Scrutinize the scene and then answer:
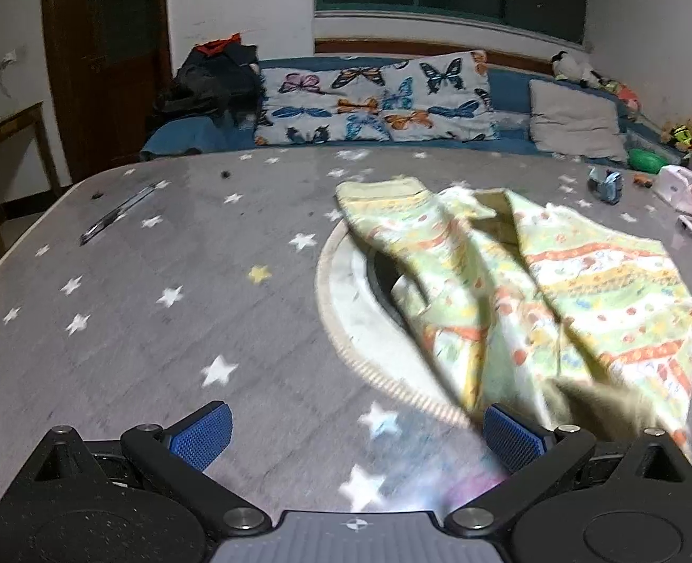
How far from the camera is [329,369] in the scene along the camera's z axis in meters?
0.241

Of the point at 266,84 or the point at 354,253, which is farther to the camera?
the point at 266,84

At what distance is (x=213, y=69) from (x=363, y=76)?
67.9 centimetres

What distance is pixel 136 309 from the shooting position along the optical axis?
289 millimetres

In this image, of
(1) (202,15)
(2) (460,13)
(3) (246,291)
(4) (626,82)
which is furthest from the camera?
(2) (460,13)

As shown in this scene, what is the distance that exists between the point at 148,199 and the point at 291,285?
0.289 metres

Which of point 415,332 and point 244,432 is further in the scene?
point 415,332

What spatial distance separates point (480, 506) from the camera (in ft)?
0.195

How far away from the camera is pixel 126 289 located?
31.1 centimetres

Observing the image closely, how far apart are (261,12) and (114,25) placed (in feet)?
2.739

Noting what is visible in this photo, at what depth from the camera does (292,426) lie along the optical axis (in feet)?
0.680

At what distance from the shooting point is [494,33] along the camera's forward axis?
81.13 inches

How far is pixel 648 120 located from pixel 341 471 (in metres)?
2.590

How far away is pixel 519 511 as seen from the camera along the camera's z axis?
57 millimetres

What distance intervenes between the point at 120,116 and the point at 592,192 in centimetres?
227.0

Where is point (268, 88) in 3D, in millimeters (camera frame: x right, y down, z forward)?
(-365, -902, 1652)

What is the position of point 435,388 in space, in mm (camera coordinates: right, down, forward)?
(54, 64, 225)

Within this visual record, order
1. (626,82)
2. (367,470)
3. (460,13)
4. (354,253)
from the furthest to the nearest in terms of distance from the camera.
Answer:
(460,13), (626,82), (354,253), (367,470)

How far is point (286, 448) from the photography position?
19.6 cm

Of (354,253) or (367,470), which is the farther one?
(354,253)

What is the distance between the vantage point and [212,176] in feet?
1.664

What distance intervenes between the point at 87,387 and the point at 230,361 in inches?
4.31

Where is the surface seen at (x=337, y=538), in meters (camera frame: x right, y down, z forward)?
(-0.002, 0.041, 0.053)
